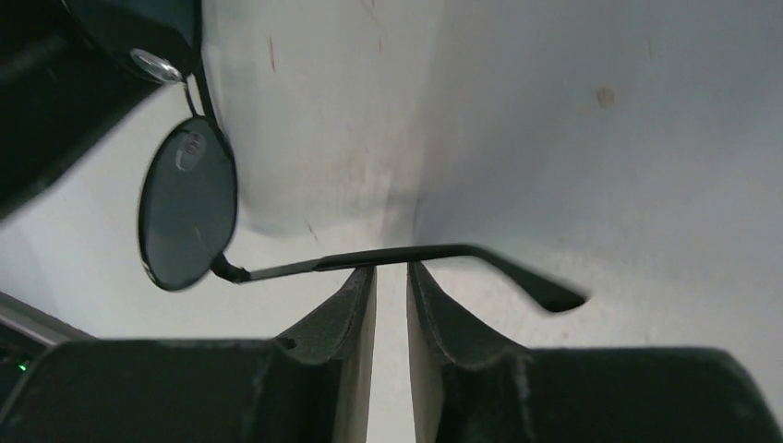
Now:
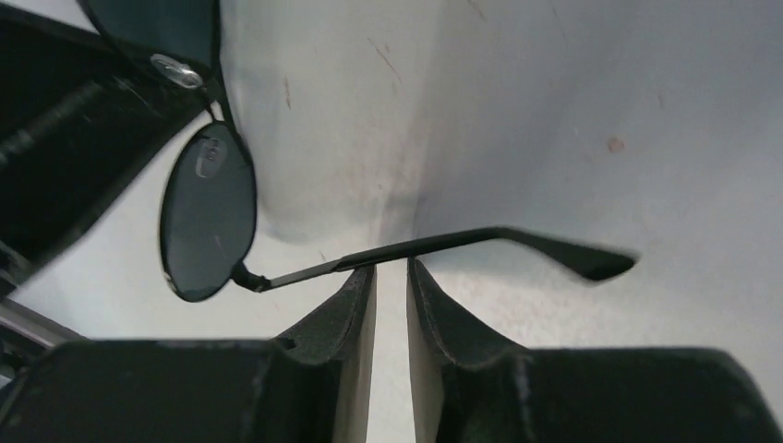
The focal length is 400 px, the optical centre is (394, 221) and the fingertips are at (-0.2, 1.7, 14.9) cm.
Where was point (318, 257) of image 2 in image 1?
[301, 252]
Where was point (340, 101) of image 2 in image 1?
[328, 91]
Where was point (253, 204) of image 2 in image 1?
[234, 198]
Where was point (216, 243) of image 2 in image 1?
[196, 235]
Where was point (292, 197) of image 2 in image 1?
[274, 190]
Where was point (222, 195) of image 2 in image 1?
[202, 188]
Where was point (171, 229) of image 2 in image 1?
[150, 221]
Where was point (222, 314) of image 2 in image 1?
[201, 306]
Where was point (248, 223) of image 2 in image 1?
[229, 217]
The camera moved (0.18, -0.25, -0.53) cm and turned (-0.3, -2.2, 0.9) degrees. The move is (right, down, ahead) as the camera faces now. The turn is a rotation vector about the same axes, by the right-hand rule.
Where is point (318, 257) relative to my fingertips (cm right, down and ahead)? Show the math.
Same point in image 1: (301, 252)
Lens distortion: small
With the camera's turn undone = (301, 252) rotated by (0.3, 2.2, -0.9) degrees = (318, 251)
Disparity in y = 251 - 257 = -6 px, too small to triangulate
Estimated depth ≈ 17.1 cm
Right of the camera = (x - centre x) × depth / focal length = (318 - 394) × 17.1 / 400 = -3.2 cm
Down from the camera = (y - centre y) × depth / focal length = (257 - 221) × 17.1 / 400 = 1.5 cm
Offset = (right, down, depth) - fingertips = (-3.2, 1.5, 17.1) - (-0.2, 1.7, 14.9) = (-3.0, -0.2, 2.2) cm
Would the fingertips close on that exact spot? maybe
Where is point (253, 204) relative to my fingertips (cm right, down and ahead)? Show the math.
Same point in image 1: (234, 198)
Lens distortion: small
With the camera's turn undone = (234, 198) rotated by (0.3, 2.2, -0.9) degrees = (251, 199)
Disparity in y = 199 - 204 = -5 px, too small to triangulate
Estimated depth ≈ 16.6 cm
Right of the camera = (x - centre x) × depth / focal length = (253 - 394) × 16.6 / 400 = -5.9 cm
Down from the camera = (y - centre y) × depth / focal length = (204 - 221) × 16.6 / 400 = -0.7 cm
Offset = (right, down, depth) - fingertips = (-5.9, -0.7, 16.6) - (-0.2, 1.7, 14.9) = (-5.7, -2.4, 1.7) cm
Would the fingertips close on that exact spot? no
